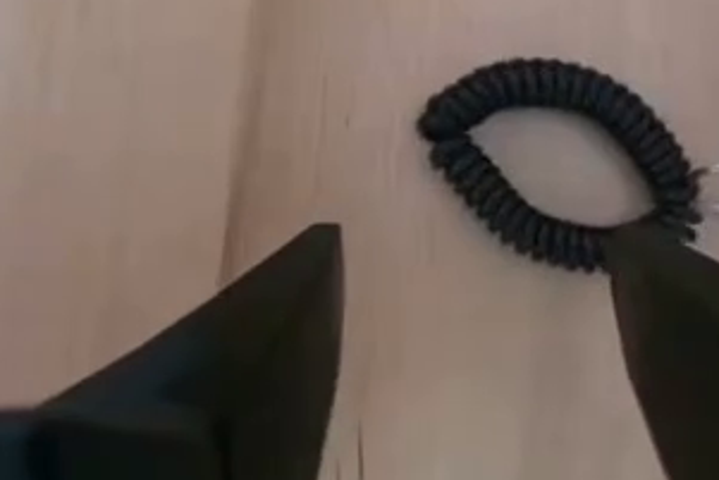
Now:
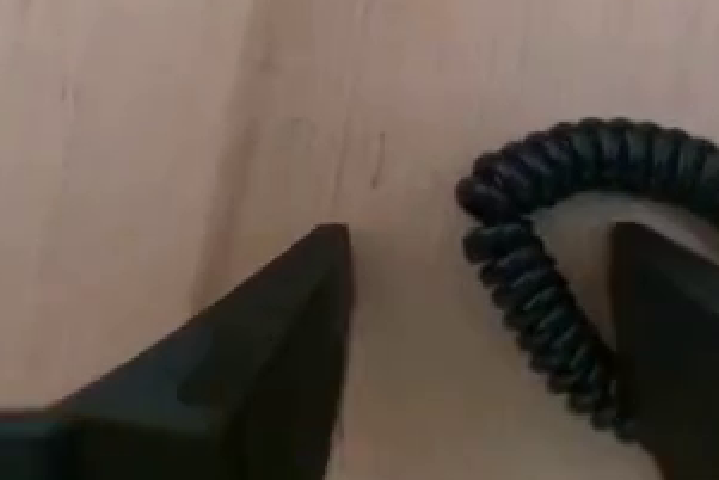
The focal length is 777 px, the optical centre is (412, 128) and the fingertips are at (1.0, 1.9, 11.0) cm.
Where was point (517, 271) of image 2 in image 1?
[466, 171]
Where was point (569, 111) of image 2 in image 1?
[483, 58]
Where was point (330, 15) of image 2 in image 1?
[308, 7]
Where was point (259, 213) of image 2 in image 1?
[268, 149]
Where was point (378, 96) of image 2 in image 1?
[346, 59]
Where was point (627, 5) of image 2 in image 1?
out of view
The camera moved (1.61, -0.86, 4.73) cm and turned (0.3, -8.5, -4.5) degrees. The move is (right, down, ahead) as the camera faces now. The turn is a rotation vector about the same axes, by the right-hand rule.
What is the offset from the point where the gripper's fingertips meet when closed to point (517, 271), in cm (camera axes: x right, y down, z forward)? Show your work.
Same point in image 1: (466, 171)
Lens distortion: small
With the camera's turn undone = (466, 171) rotated by (-0.3, 8.5, 4.5) degrees = (580, 185)
Disparity in y = 185 - 271 = -86 px
Pixels from centre = 185 - 128 = 57 px
Depth = (focal length × move down - pixels from centre × move ahead) / disparity = (777 × (-0.86) - 57 × 4.73) / (-86) = (-668.22 - 269.61) / (-86) = -937.83 / (-86) = 10.9 cm
Right of the camera = (x - centre x) × depth / focal length = (517 - 412) × 10.9 / 777 = 1.5 cm
Down from the camera = (y - centre y) × depth / focal length = (271 - 128) × 10.9 / 777 = 2.0 cm
Offset = (right, down, depth) - fingertips = (1.5, 2.0, 10.9) - (1.0, 1.9, 11.0) = (0.5, 0.1, -0.1) cm
If I closed now, would that point be between the fingertips? yes
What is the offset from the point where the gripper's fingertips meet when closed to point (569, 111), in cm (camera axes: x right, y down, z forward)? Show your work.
Same point in image 1: (483, 58)
Lens distortion: small
With the camera's turn undone = (483, 58) rotated by (-0.3, 8.5, 4.5) degrees = (607, 71)
Disparity in y = 71 - 111 = -40 px
Pixels from centre = 71 - 128 = -57 px
Depth = (focal length × move down - pixels from centre × move ahead) / disparity = (777 × (-0.86) - (-57) × 4.73) / (-40) = (-668.22 - (-269.61)) / (-40) = -398.61 / (-40) = 10.0 cm
Right of the camera = (x - centre x) × depth / focal length = (569 - 412) × 10.0 / 777 = 2.0 cm
Down from the camera = (y - centre y) × depth / focal length = (111 - 128) × 10.0 / 777 = -0.2 cm
Offset = (right, down, depth) - fingertips = (2.0, -0.2, 10.0) - (1.0, 1.9, 11.0) = (1.0, -2.1, -1.0) cm
If I closed now, would that point be between the fingertips? no
